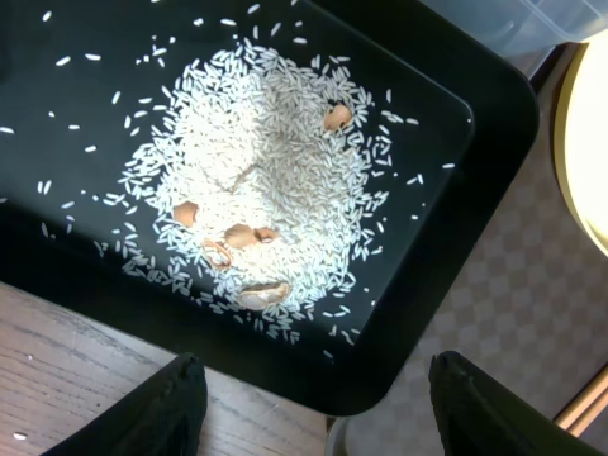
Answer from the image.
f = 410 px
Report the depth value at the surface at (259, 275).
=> roughly 22 centimetres
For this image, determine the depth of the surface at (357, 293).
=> roughly 23 centimetres
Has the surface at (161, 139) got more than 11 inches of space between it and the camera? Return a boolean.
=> false
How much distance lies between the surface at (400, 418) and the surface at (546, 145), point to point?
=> roughly 19 centimetres
